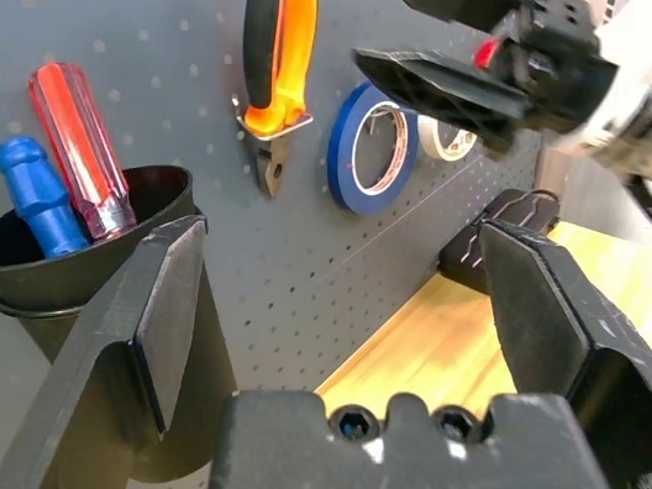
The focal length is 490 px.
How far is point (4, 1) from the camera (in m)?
0.202
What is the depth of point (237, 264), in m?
0.347
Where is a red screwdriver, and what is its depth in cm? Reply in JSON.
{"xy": [75, 152], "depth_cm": 20.4}
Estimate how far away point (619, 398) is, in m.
0.074
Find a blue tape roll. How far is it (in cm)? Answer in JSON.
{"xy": [372, 150], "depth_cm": 42.7}
